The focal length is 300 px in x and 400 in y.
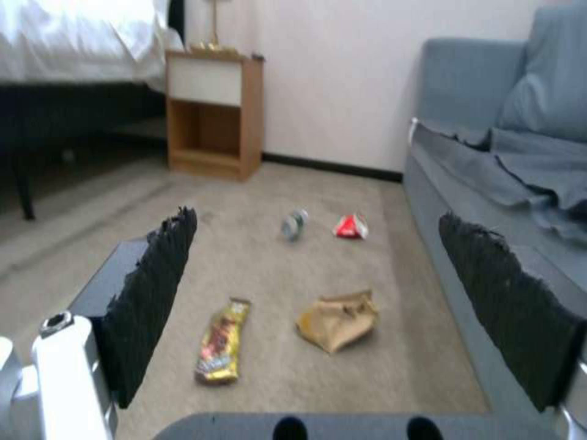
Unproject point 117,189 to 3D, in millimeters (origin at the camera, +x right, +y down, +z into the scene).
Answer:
(-755, -103, 1256)

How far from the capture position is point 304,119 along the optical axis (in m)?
1.730

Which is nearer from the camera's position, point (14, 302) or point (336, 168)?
point (14, 302)

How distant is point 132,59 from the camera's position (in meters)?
1.195

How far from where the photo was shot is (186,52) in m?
1.361

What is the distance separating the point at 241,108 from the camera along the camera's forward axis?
1388 mm

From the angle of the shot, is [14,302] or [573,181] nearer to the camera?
[573,181]

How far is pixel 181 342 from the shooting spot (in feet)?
1.977

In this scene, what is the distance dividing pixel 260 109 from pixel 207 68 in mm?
362

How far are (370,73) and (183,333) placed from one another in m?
1.419

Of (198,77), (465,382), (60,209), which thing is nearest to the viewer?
(465,382)

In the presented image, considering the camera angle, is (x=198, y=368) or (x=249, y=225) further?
(x=249, y=225)

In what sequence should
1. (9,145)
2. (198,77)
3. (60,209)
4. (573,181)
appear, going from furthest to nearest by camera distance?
1. (198,77)
2. (60,209)
3. (9,145)
4. (573,181)

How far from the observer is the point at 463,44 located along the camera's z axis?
4.514 ft

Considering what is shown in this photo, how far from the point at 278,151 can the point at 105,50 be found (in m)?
0.943

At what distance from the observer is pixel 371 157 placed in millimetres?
1709

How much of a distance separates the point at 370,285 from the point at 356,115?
102.7cm

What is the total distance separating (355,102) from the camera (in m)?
1.661

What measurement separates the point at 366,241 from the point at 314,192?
0.440m

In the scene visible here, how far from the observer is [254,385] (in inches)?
21.29

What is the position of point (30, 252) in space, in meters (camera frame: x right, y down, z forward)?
(-0.729, 0.064, 0.813)

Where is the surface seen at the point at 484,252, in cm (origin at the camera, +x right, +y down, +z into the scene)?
(6.1, 0.7, 9.5)

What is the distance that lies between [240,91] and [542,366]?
4.632ft
